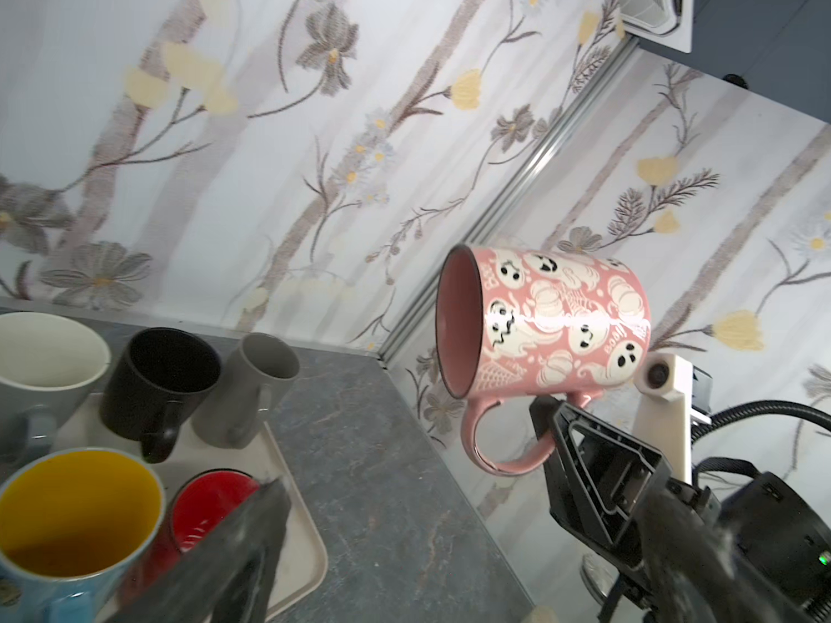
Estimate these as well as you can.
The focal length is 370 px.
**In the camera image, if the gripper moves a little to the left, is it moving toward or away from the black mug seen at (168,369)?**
toward

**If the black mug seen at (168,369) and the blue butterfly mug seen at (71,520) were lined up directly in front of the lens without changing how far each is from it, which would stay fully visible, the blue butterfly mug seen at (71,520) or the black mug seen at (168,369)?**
the blue butterfly mug

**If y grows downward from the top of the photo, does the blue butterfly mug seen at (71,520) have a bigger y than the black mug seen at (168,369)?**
yes

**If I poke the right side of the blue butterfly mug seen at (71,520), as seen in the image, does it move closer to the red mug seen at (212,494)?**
no

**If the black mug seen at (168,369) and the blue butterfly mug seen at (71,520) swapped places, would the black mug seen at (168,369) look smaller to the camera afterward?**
no

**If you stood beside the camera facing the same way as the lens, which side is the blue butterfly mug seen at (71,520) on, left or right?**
left

